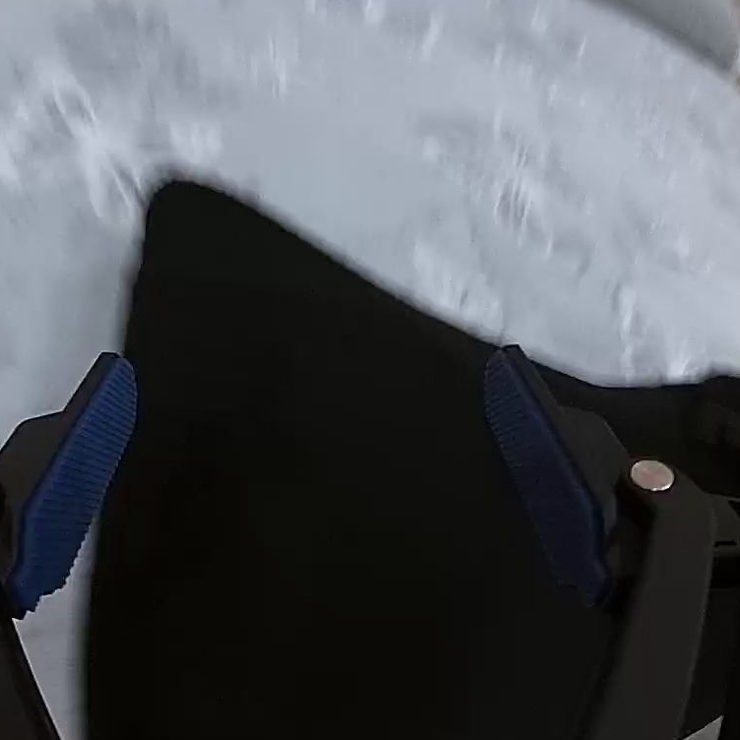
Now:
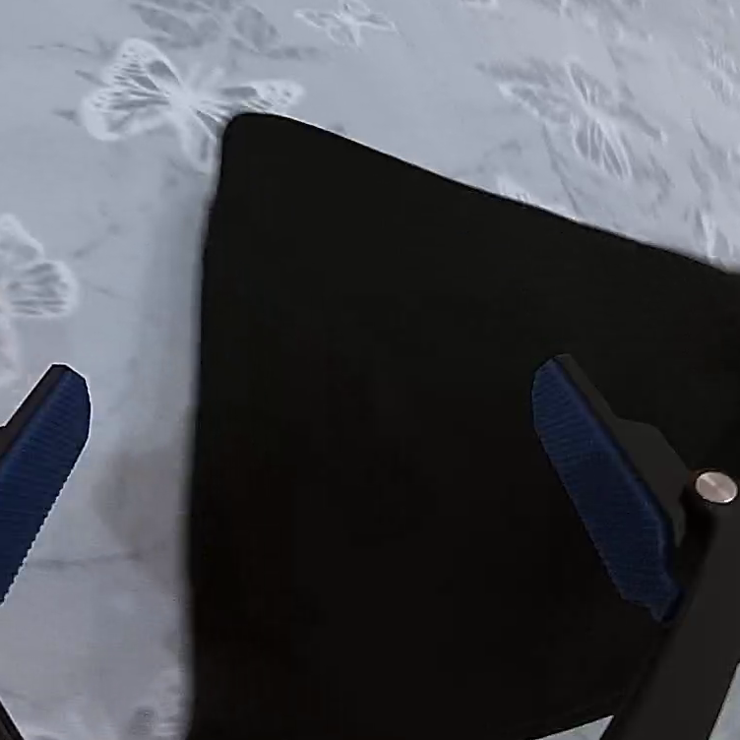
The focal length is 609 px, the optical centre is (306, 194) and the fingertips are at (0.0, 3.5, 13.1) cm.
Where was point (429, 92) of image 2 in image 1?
[351, 148]
